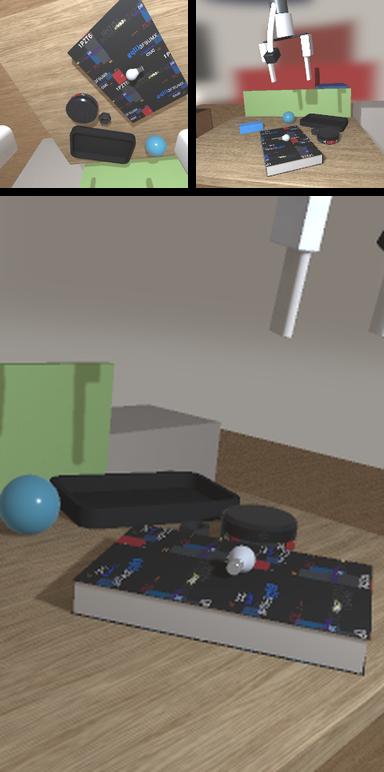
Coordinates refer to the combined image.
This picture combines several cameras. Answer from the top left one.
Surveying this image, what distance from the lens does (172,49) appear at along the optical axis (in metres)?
0.26

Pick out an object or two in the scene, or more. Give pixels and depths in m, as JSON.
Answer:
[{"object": "nut", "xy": [103, 120], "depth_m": 0.382}, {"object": "bulb", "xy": [133, 73], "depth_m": 0.249}, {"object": "book", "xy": [125, 51], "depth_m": 0.253}, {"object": "can", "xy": [82, 108], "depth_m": 0.338}, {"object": "ball", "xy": [155, 145], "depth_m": 0.338}, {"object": "tray", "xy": [101, 145], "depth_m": 0.446}]

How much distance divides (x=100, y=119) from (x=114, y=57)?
184mm

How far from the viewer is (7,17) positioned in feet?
0.98

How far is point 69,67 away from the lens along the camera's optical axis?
32.6cm

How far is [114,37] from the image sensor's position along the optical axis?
24.5 centimetres

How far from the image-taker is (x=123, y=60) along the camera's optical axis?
0.26 meters

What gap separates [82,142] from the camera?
17.91 inches

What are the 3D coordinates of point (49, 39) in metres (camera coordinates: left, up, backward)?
(0.092, 0.119, -0.303)

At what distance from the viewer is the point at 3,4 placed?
1145 millimetres

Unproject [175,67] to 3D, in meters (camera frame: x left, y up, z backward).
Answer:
(-0.172, 0.056, -0.247)

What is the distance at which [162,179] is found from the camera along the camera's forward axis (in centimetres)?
49.2
